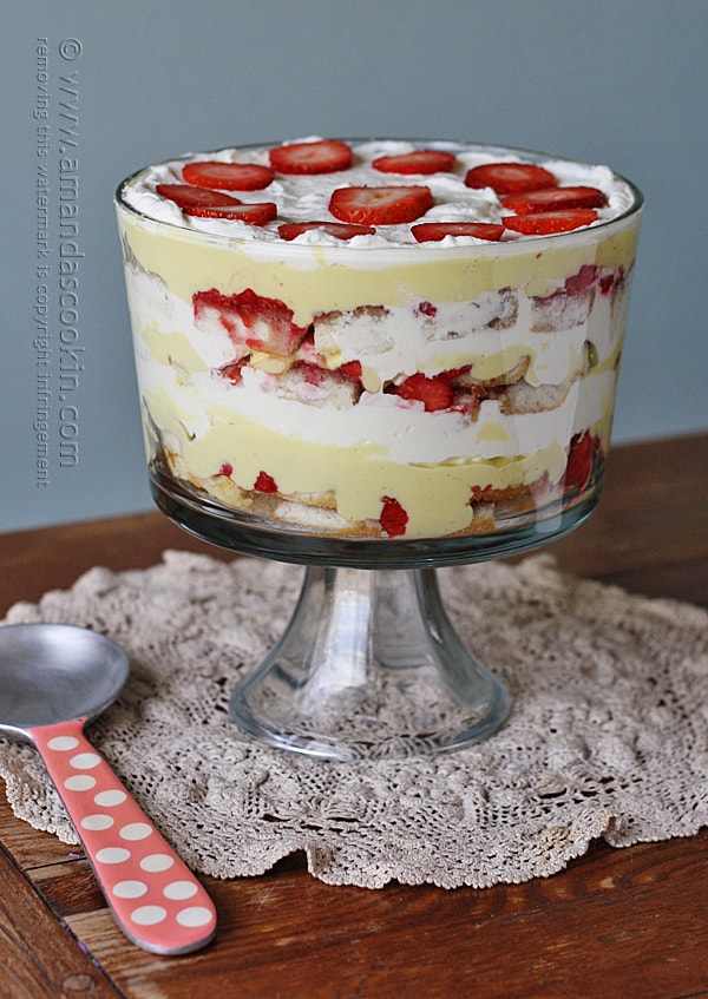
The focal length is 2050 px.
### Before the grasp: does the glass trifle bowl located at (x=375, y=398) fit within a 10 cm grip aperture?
No

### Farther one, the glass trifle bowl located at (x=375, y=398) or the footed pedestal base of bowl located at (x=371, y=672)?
footed pedestal base of bowl

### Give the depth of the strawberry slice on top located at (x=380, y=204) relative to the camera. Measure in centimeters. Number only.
77.8

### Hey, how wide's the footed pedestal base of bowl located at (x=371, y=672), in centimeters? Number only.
10.6

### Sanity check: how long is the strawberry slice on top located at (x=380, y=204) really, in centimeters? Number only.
3.9

